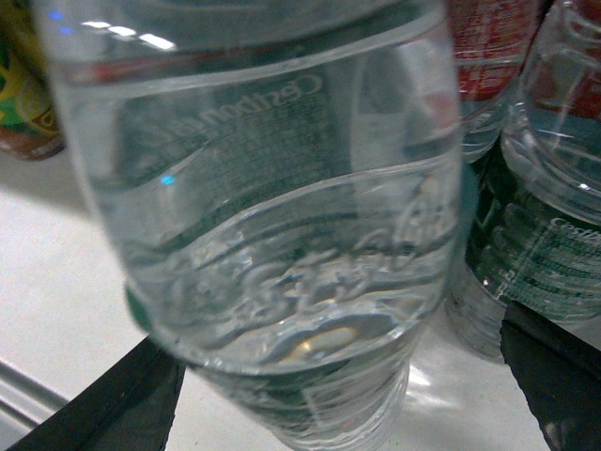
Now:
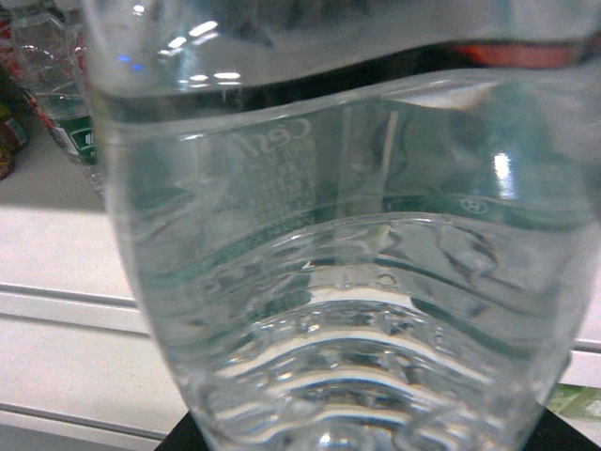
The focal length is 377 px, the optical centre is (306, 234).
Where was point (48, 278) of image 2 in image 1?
[89, 356]
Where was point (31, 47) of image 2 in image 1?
out of view
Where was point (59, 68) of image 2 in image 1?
out of view
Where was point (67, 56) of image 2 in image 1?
out of view
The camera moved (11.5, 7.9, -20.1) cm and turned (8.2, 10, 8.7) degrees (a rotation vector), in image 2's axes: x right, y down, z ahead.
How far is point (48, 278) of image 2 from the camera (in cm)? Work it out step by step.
Match in image 1: (89, 356)
Lens distortion: small
Without the rotation = (89, 356) rotated by (-8.2, -10, -8.7) degrees = (1, 485)
Parallax in y = 485 - 278 = 207 px
Pixels from centre = 485 - 234 = 251 px
Depth = (focal length * move down - pixels from centre * move ahead) / parallax = (377 * 7.9 - 251 * (-20.1)) / 207 = (2978.3 - (-5045.1)) / 207 = 8023.4 / 207 = 38.8 cm
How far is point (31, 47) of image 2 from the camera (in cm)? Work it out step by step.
Match in image 1: out of view, so can't triangulate
Depth: about 32.9 cm
